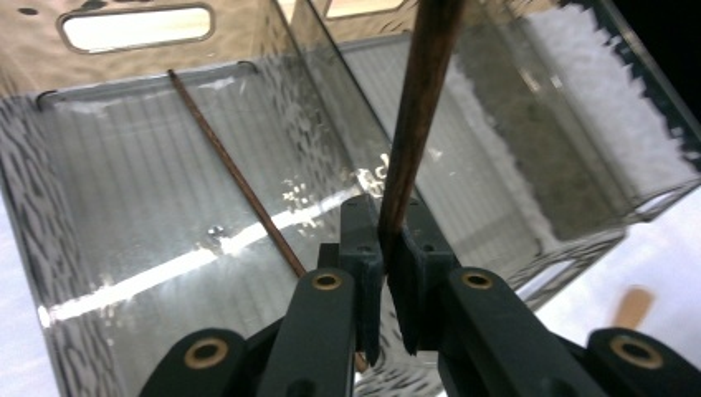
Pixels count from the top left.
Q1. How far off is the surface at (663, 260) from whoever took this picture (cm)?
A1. 38.1

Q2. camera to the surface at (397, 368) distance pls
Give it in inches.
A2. 8.9

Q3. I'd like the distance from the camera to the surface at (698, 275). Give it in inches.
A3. 15.4

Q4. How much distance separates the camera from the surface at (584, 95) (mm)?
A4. 416

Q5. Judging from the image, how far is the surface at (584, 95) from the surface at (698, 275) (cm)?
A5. 23.3

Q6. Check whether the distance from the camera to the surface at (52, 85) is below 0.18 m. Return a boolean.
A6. false

